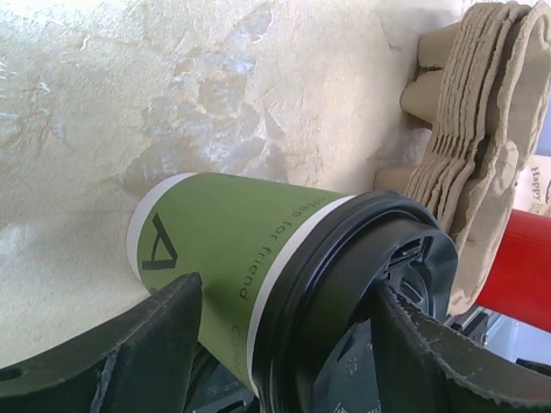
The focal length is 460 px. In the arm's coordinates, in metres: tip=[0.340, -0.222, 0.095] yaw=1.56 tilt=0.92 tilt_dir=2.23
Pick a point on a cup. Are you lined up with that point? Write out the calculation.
Cup: pixel (231, 247)
Going straight down, the gripper lands at: (283, 284)
Error right in the picture ≈ -0.009 m
Error up in the picture ≈ 0.012 m
Picture right, in the arm's axes = (cos(yaw), sin(yaw)) = (cos(1.56), sin(1.56)) = (0.011, 1.000)
Picture up, in the arm's axes = (-sin(yaw), cos(yaw)) = (-1.000, 0.011)
Move = error right × picture right + error up × picture up = -0.009 × (0.011, 1.000) + 0.012 × (-1.000, 0.011) = (-0.012, -0.009) m
Goal = tip + move = (0.340, -0.222) + (-0.012, -0.009) = (0.328, -0.231) m
Distance to move = √((-0.012)² + (-0.009)²) = 0.015 m
Lined up (within 0.02 m)? 0.015 < 0.02, so yes
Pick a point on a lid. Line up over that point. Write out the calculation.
Lid: pixel (336, 334)
Going straight down, the gripper lands at: (283, 284)
Error right in the picture ≈ -0.010 m (measured parallel to the ground, though from here the point appears right of the landing spot)
Error up in the picture ≈ 0.000 m
Picture right, in the arm's axes = (cos(yaw), sin(yaw)) = (cos(1.56), sin(1.56)) = (0.011, 1.000)
Picture up, in the arm's axes = (-sin(yaw), cos(yaw)) = (-1.000, 0.011)
Move = error right × picture right + error up × picture up = -0.010 × (0.011, 1.000) + 0.000 × (-1.000, 0.011) = (0.000, -0.010) m
Goal = tip + move = (0.340, -0.222) + (0.000, -0.010) = (0.340, -0.232) m
Distance to move = √(0.000² + (-0.010)²) = 0.010 m
Lined up to begin with (within 0.02 m)? 0.010 < 0.02, so yes
